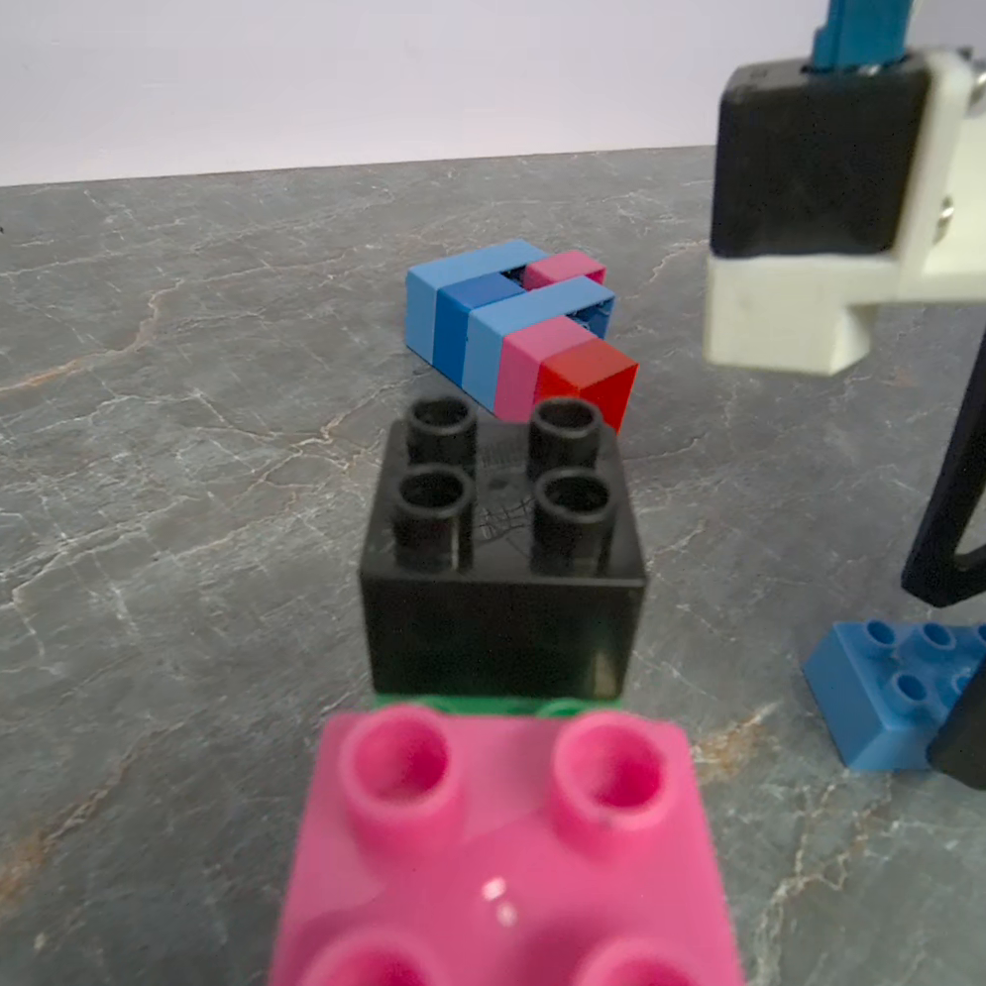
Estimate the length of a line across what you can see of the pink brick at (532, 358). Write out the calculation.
Actual size: about 4.0 cm
Edge pixels: (494, 404), (567, 317)
Size in pixels = sqrt((567 - 494)^2 + (404 - 317)^2) = 114 px
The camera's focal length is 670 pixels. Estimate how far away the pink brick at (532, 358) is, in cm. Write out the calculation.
Depth = focal length * actual size / size in pixels = 670 * 4.0 / 114 = 23.5 cm
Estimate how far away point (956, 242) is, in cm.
10.3
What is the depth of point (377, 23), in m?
0.416
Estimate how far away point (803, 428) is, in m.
0.283
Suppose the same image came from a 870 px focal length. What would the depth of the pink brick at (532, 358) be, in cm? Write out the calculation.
Depth = focal length * actual size / size in pixels = 870 * 4.0 / 114 = 30.5 cm
